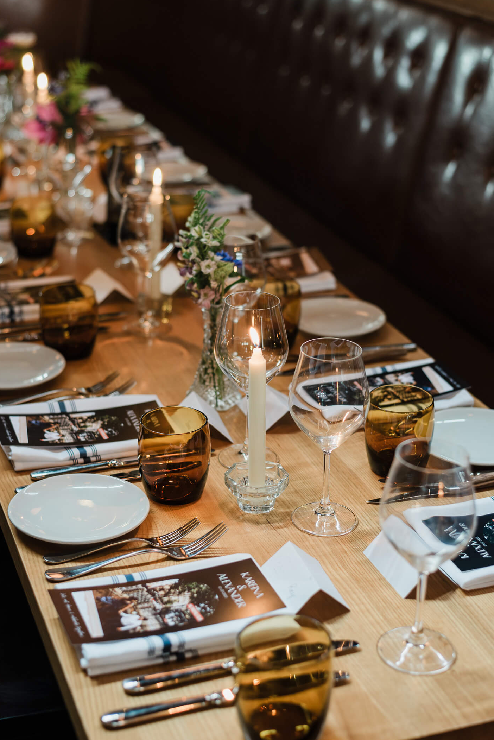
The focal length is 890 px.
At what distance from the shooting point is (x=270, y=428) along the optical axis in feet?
4.23

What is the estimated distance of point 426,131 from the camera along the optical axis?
2.37m

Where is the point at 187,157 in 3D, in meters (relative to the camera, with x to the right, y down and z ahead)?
(-0.21, -0.75, 3.15)

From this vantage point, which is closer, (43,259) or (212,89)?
(43,259)

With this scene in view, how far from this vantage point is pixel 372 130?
8.49 feet

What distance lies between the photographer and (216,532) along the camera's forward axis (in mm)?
1042

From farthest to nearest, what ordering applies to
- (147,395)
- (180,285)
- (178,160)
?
1. (178,160)
2. (180,285)
3. (147,395)

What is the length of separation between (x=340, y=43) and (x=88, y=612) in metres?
2.29

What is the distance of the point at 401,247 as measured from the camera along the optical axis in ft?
8.13

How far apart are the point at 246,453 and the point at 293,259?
2.28 feet

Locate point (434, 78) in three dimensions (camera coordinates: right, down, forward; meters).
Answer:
(0.50, -0.77, 2.34)

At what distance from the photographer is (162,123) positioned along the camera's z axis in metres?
3.70

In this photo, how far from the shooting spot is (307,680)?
73cm

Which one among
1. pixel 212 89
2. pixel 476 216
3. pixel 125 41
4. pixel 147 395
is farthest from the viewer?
pixel 125 41

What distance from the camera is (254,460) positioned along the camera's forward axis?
1.06 metres

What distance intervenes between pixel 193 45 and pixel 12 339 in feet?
8.61

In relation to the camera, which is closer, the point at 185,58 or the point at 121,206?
the point at 121,206

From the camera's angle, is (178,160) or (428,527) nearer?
(428,527)

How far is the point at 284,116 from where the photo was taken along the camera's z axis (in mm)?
3082

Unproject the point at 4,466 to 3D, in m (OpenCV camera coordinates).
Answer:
(-0.32, 0.13, 1.17)

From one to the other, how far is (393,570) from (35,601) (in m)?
0.38

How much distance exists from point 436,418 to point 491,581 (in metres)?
0.37

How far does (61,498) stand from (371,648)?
0.42 meters
